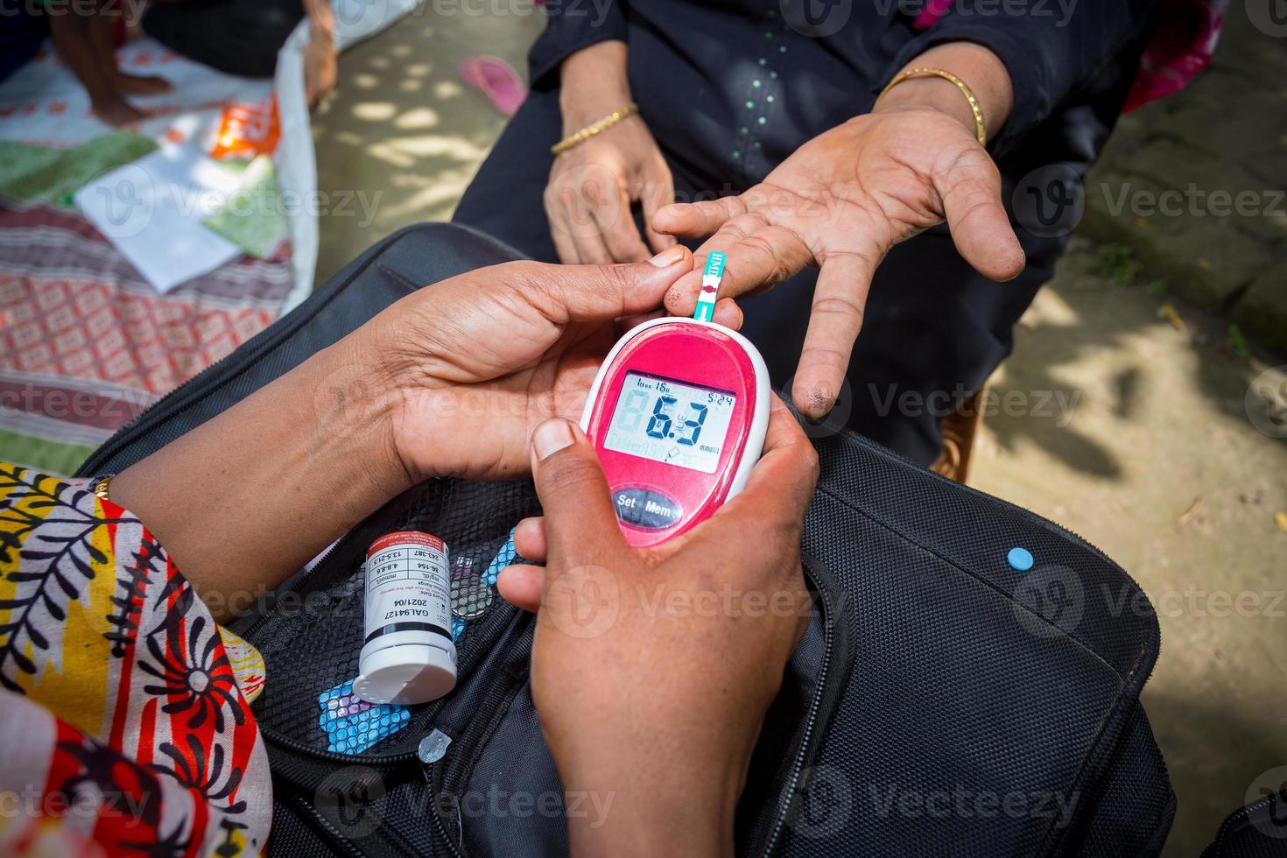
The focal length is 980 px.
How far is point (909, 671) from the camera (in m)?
0.360
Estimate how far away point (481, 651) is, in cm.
37.6
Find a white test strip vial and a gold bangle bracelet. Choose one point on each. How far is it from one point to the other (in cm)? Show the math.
White test strip vial: at (407, 622), depth ≈ 36.1 cm
Gold bangle bracelet: at (952, 80), depth ≈ 47.1 cm
Gap in the image plane ≈ 33.5 cm
Depth gap = 47.1 − 36.1 = 11.0 cm
Total distance = √(gap in the image plane² + depth gap²) = √(33.5² + 11.0²) = 35.3 cm
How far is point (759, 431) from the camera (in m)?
0.395
